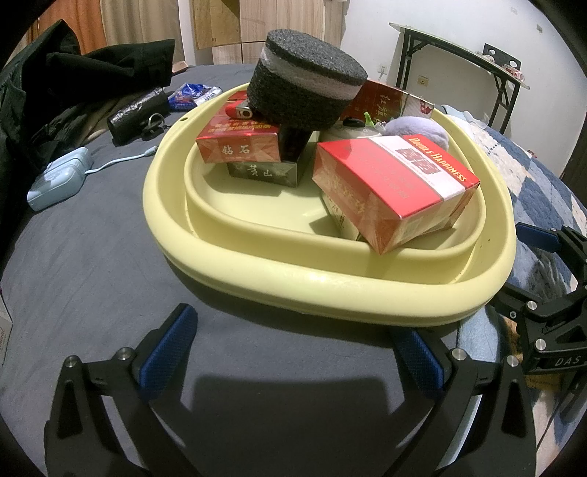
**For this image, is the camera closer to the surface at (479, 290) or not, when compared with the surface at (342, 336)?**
yep

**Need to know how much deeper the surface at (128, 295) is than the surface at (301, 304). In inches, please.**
1.1 inches

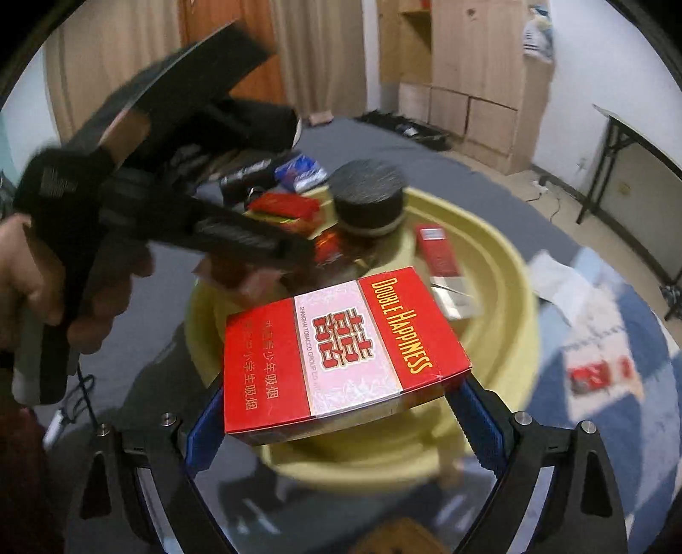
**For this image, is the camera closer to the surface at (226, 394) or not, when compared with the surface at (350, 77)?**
yep

